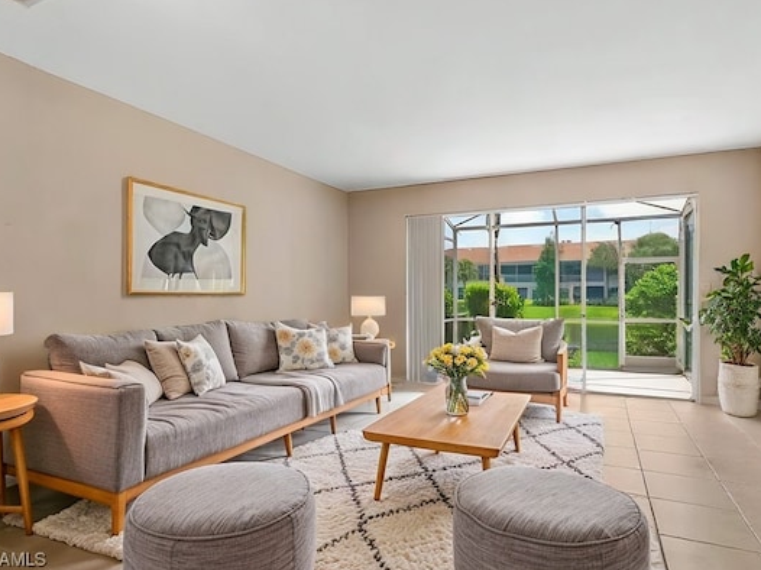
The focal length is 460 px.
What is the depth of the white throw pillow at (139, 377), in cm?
286.7
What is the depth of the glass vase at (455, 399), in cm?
299.0
